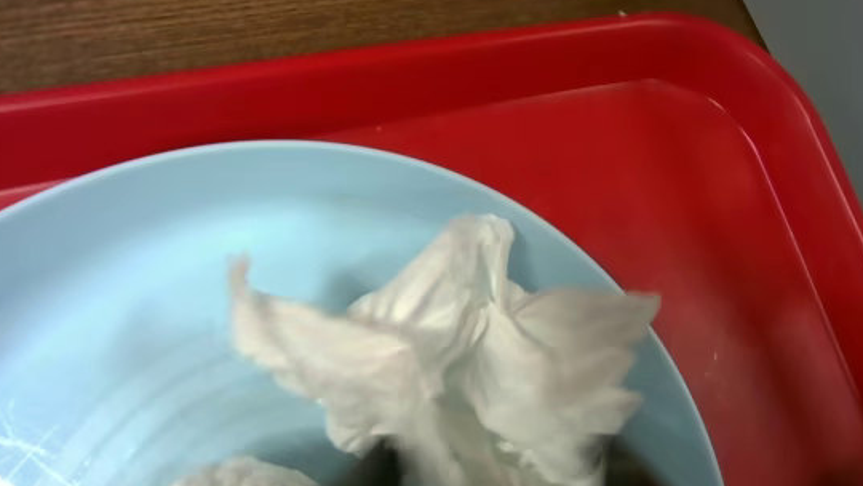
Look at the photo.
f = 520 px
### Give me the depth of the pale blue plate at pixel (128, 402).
11.3cm

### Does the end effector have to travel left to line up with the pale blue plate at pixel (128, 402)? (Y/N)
Y

